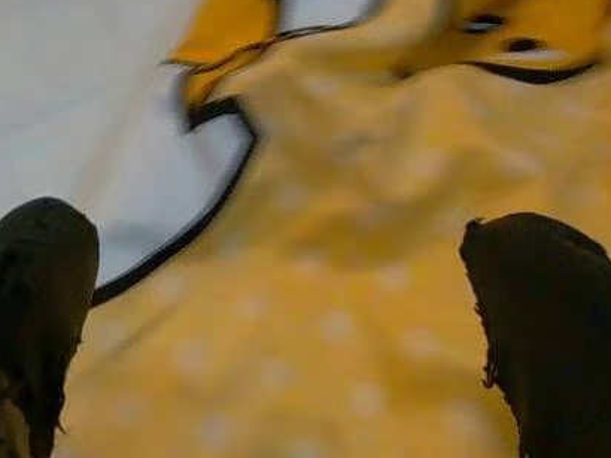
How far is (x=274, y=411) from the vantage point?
21.2cm

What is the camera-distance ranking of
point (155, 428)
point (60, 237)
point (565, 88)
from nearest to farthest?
point (60, 237), point (155, 428), point (565, 88)

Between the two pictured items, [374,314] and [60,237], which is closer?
[60,237]

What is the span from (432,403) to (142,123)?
148 mm

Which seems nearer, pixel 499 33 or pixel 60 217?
pixel 60 217

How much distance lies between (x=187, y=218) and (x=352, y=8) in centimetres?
10.9

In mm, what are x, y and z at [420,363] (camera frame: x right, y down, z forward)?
(38, 44, 213)

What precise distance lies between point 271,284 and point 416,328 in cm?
5.2

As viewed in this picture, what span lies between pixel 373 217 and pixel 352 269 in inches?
0.79

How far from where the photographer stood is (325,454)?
208mm

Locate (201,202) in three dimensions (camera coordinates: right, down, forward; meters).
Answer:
(-0.039, -0.010, 0.223)

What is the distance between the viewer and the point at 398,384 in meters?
0.21

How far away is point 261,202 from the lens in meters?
0.22

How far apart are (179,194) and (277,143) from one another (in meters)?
0.04

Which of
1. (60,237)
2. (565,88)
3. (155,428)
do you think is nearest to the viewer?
(60,237)

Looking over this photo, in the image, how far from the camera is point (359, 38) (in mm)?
233

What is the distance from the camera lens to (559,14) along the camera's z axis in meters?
0.28

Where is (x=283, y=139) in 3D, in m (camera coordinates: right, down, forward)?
(-0.008, -0.033, 0.222)

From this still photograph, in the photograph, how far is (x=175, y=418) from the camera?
211 mm

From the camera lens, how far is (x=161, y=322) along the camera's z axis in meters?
0.22

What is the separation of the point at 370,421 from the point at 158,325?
7.9 cm

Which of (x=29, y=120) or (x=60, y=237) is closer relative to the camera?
(x=60, y=237)

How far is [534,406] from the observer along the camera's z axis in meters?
0.09
